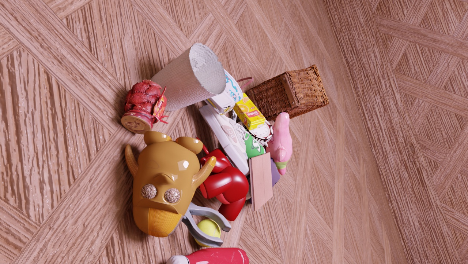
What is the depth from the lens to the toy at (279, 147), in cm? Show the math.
Edge pixels: (285, 112), (282, 175)
Physical span across the line of sight ~ 22.5 cm
Span in the image = sqrt((285 - 282)**2 + (175 - 112)**2) = 63 px
Focal length ~ 340 px
Depth = focal length * physical span / span in the image = 340 * 22.5 / 63 = 121.4 cm
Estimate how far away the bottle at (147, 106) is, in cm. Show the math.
Edge pixels: (143, 80), (143, 134)
Physical span across the line of sight ~ 12.3 cm
Span in the image = 134 - 80 = 54 px
Depth = focal length * physical span / span in the image = 340 * 12.3 / 54 = 77.4 cm
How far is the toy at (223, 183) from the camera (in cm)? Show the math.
Edge pixels: (204, 145), (233, 220)
Physical span across the line of sight ~ 20.9 cm
Span in the image = sqrt((233 - 204)**2 + (220 - 145)**2) = 80 px
Depth = focal length * physical span / span in the image = 340 * 20.9 / 80 = 88.8 cm
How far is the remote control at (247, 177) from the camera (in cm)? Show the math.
Edge pixels: (228, 156), (249, 203)
Physical span across the line of sight ~ 15.4 cm
Span in the image = sqrt((249 - 228)**2 + (203 - 156)**2) = 51 px
Depth = focal length * physical span / span in the image = 340 * 15.4 / 51 = 102.7 cm
